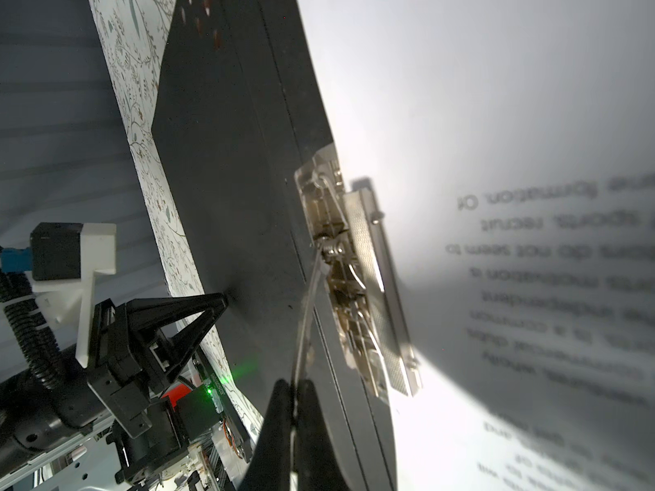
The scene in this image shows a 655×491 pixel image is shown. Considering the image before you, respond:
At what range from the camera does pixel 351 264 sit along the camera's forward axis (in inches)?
4.09

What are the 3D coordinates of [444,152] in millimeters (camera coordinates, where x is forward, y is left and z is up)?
(68, -27, 21)

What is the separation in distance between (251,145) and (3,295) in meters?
0.183

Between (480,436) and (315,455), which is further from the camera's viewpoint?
(480,436)

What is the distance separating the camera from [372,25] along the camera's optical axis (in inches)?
2.69

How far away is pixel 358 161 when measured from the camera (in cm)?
8.6

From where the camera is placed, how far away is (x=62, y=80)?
1.252 ft

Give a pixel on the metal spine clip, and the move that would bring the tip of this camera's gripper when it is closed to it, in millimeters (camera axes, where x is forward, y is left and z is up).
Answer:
(355, 276), offset (10, -21, 38)

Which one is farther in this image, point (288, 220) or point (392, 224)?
point (288, 220)

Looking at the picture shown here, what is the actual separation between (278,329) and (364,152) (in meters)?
0.129

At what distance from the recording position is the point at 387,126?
75 millimetres

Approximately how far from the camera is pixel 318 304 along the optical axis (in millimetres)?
131

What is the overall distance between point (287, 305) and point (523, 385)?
11.0 cm

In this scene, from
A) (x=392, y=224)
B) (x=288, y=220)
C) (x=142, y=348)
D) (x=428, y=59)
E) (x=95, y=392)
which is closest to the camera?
(x=428, y=59)

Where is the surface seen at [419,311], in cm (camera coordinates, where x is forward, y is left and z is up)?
(9.0, -2.8, -1.9)

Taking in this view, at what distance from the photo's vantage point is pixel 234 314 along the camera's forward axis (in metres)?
0.250

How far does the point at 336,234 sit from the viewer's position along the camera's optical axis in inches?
4.08

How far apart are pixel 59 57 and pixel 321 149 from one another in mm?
544
